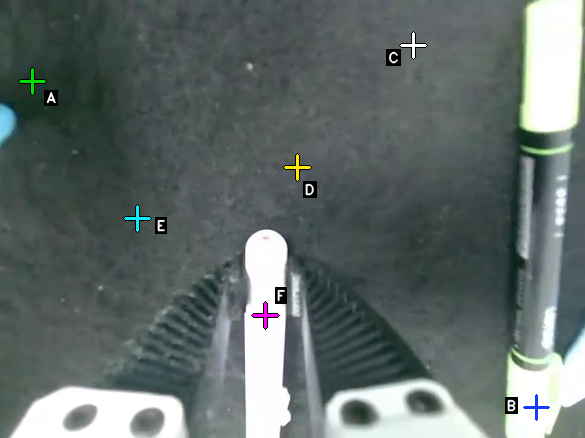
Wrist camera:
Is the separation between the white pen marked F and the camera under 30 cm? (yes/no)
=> yes
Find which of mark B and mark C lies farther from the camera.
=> mark B
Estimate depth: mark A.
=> roughly 10.1 cm
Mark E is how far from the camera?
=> roughly 11.7 cm
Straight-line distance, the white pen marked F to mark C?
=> roughly 8.6 cm
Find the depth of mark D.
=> roughly 10.8 cm
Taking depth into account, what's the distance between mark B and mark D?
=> roughly 11.2 cm
